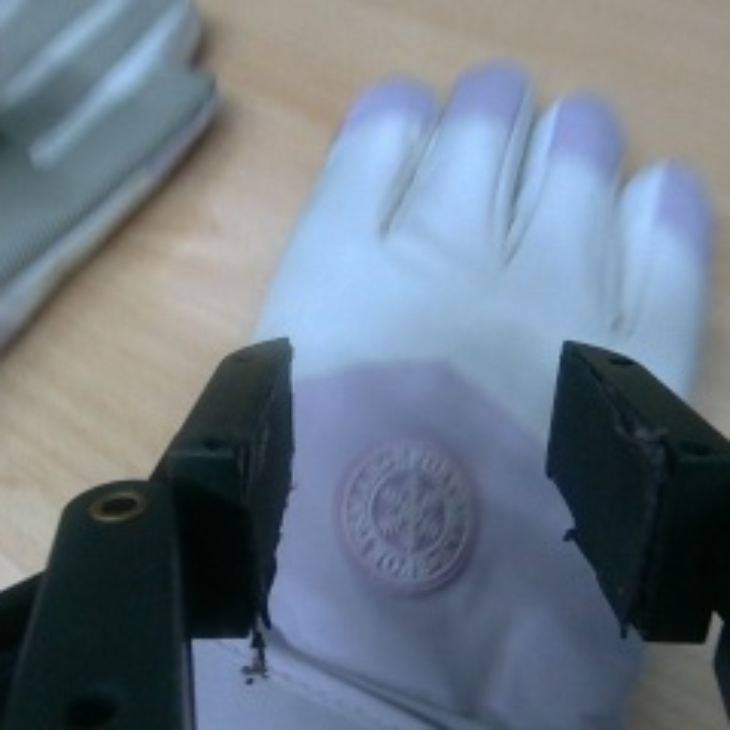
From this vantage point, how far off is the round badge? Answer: about 13.1 cm
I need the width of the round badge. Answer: about 2.6 cm
